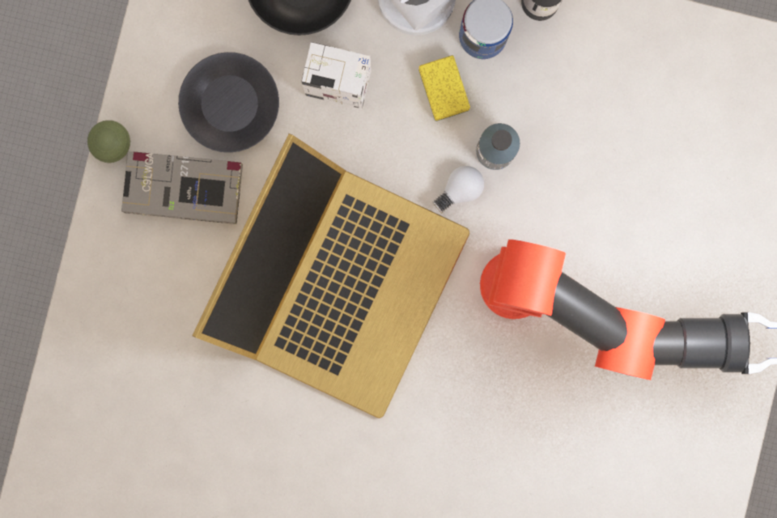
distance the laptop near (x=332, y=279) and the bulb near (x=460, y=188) roughly 0.25 metres
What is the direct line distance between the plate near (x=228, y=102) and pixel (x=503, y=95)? roughly 0.43 metres
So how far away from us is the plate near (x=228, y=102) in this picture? roughly 2.81 metres
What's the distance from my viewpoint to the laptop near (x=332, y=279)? roughly 2.79 metres
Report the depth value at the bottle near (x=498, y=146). roughly 2.65 metres
